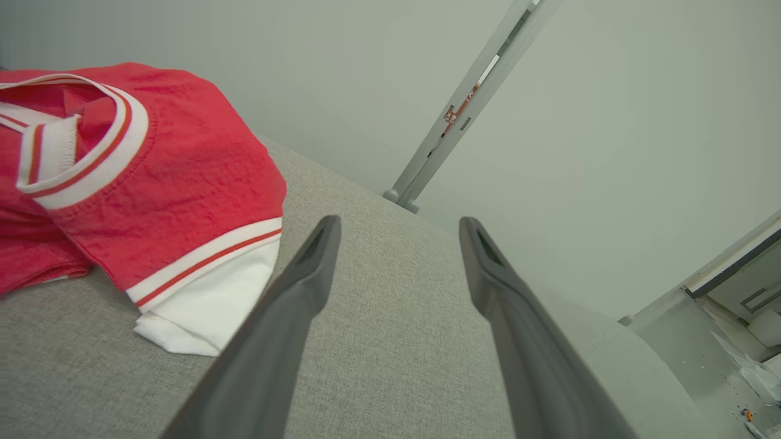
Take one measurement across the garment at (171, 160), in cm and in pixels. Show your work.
Physical span: about 13.1 cm
Endpoints: (73, 242), (233, 109)
Apparent span = sqrt((233 - 73)^2 + (242 - 109)^2) = 208 px
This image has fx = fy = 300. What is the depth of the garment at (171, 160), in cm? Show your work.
Depth = focal length * physical span / apparent span = 300 * 13.1 / 208 = 18.9 cm
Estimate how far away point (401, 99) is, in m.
0.670
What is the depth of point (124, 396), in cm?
14.9
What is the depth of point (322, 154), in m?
0.743
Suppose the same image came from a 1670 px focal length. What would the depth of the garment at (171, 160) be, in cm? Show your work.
Depth = focal length * physical span / apparent span = 1670 * 13.1 / 208 = 105.2 cm
